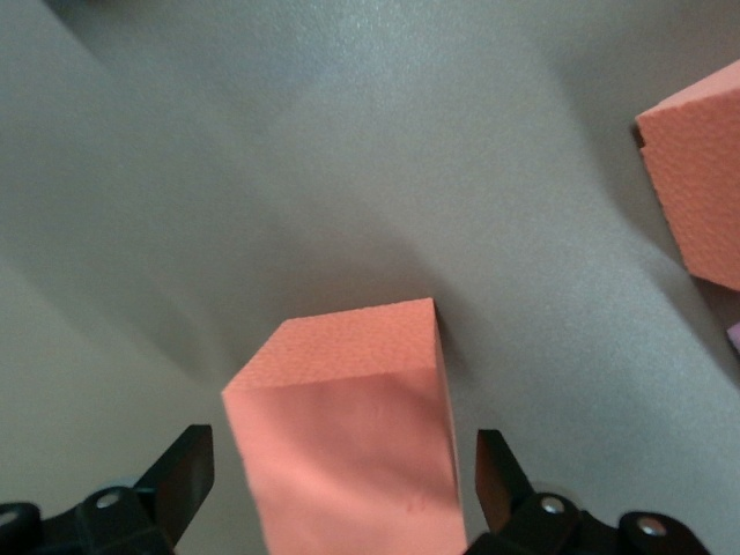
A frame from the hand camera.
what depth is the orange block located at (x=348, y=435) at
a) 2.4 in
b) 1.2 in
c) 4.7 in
c) 4.7 in
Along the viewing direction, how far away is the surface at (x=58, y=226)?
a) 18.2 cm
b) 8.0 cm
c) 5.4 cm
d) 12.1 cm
a) 18.2 cm
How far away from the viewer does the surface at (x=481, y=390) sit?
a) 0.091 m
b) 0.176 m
b) 0.176 m
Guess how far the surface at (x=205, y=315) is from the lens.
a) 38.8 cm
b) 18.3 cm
b) 18.3 cm
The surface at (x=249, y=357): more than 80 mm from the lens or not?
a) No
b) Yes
b) Yes
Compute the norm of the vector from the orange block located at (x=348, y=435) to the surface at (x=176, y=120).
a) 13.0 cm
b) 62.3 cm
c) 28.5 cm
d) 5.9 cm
a) 13.0 cm
